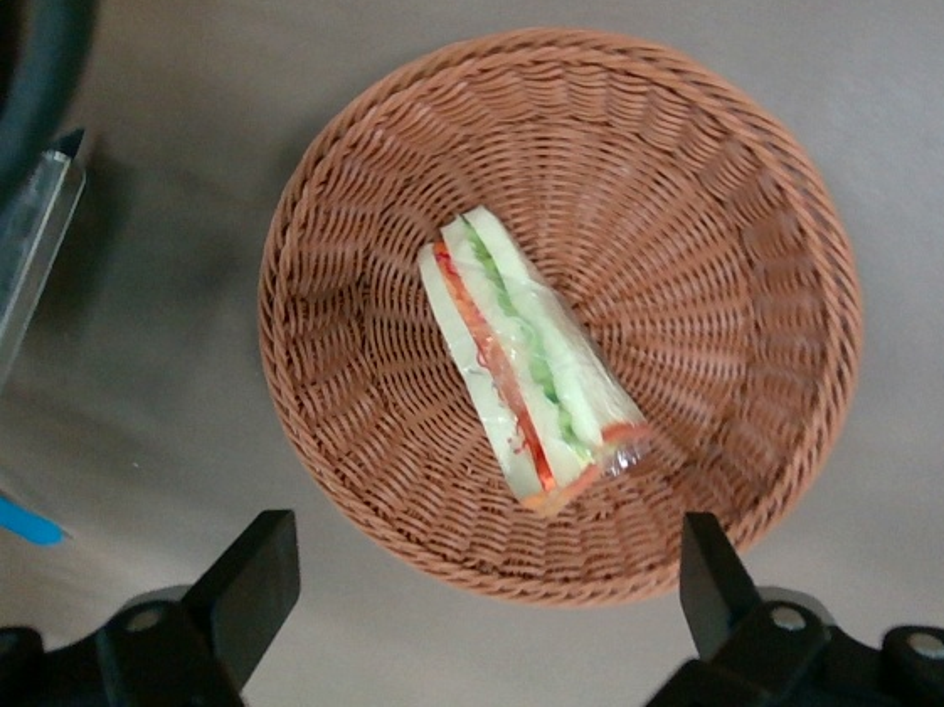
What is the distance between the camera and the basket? about 33.4 cm
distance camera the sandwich about 27.5 cm
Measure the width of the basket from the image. about 29.0 cm
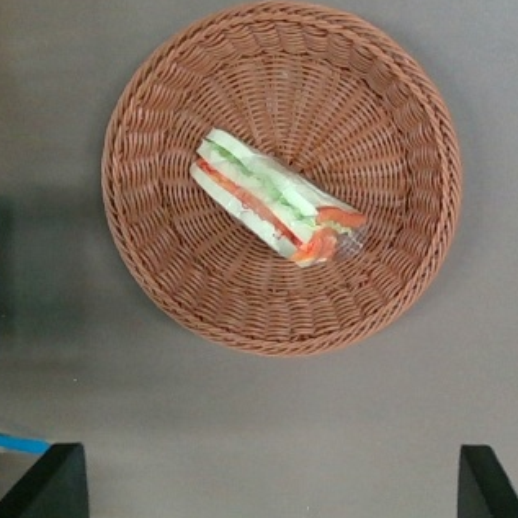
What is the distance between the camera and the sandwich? about 47.2 cm
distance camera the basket about 50.6 cm
